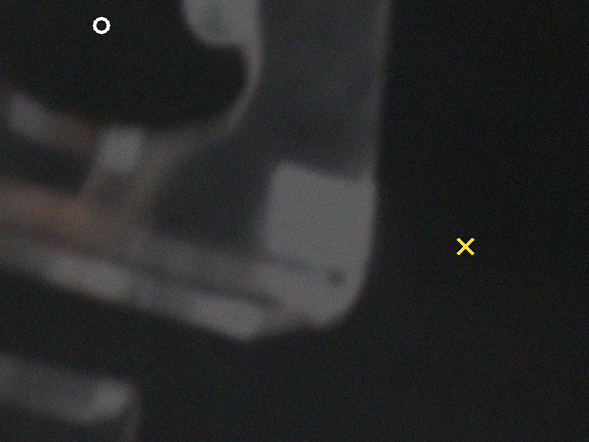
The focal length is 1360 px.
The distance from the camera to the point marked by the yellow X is 18 inches.
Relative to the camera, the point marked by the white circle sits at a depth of 18 inches.
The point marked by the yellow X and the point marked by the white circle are 5 inches apart.
